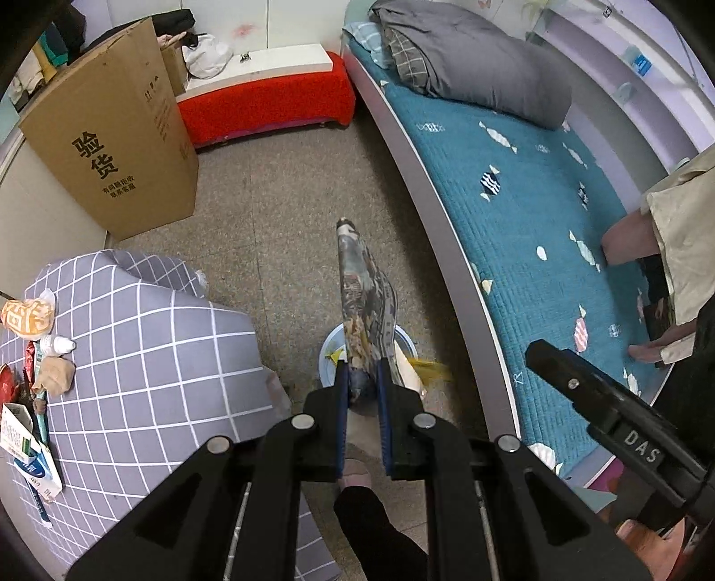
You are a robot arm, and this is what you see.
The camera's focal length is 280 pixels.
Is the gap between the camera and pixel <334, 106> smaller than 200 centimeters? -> yes
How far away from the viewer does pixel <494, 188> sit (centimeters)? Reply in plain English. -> From the viewpoint of this photo, pixel <494, 188> is 67.7 centimeters away.
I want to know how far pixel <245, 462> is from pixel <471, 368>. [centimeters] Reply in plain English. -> The real-world distance between pixel <245, 462> and pixel <471, 368> is approximately 101.2 centimeters.
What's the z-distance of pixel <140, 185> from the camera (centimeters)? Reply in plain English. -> The camera is separated from pixel <140, 185> by 69.6 centimeters.
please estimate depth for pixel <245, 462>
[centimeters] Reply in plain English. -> The distance between the lens and pixel <245, 462> is 6.3 centimeters.
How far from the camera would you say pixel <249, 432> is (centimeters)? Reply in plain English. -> Seen from the camera, pixel <249, 432> lies at a depth of 18.1 centimeters.
